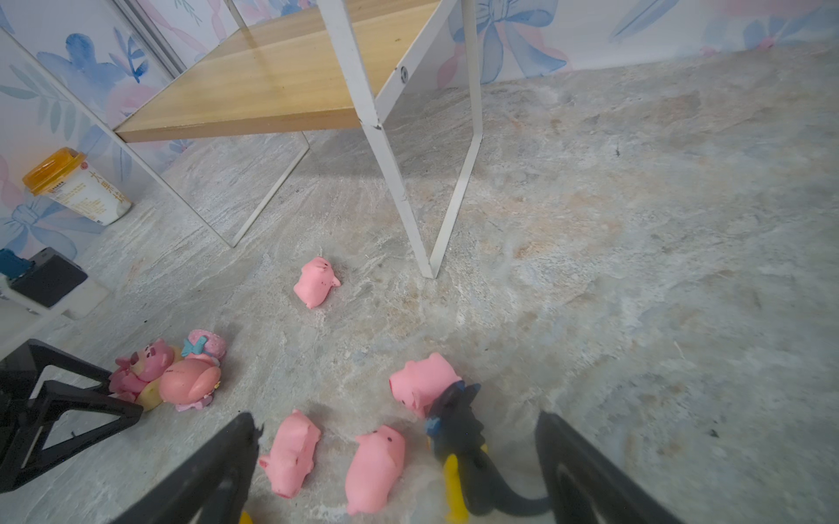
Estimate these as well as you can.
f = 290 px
How much reach is still needed along the approach axis to get level with the black-and-yellow creature?
A. 0.014 meters
B. 0.008 meters
C. 0.025 meters
D. 0.044 meters
D.
Measure the sideways offset of the pig from the jaws.
A. left: 0.076 meters
B. right: 0.076 meters
A.
Exercise: find the lateral displacement from the fingertips to the black-and-yellow creature.
A. right: 0.031 meters
B. left: 0.031 meters
A.
How far in the gripper's pointing direction does the pig lie beyond the fingertips?
A. 0.061 meters
B. 0.040 meters
A.
in the cam frame, jaws up or down toward the pig
A. down
B. up
A.
